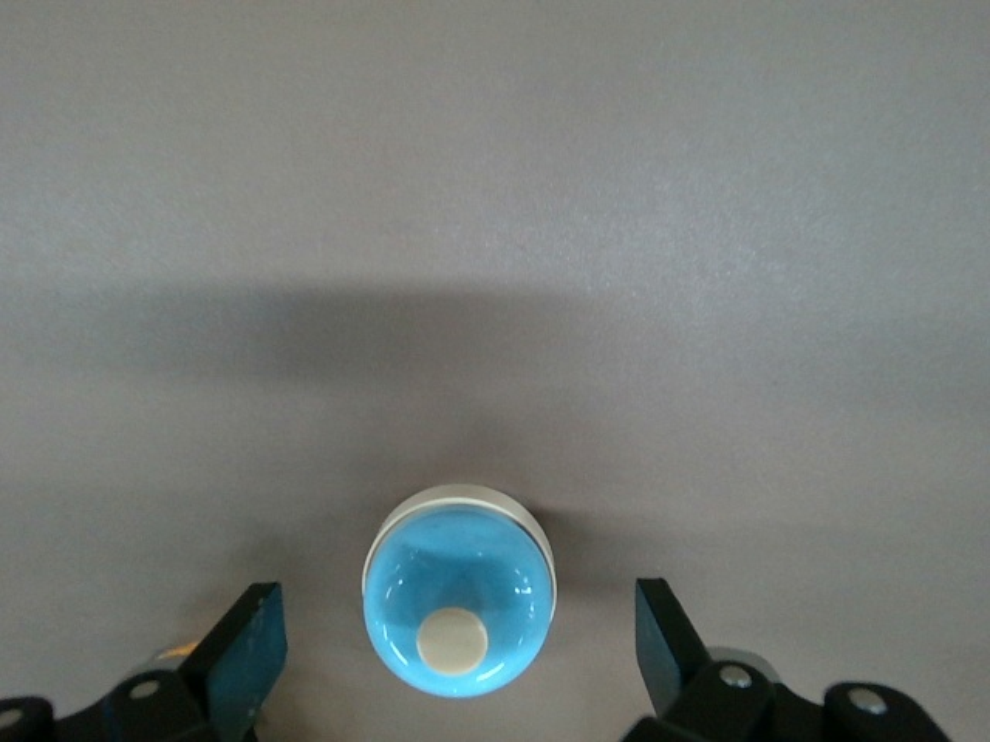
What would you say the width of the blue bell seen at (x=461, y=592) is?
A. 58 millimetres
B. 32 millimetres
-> A. 58 millimetres
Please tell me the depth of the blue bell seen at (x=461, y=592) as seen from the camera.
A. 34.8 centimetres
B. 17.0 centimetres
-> B. 17.0 centimetres
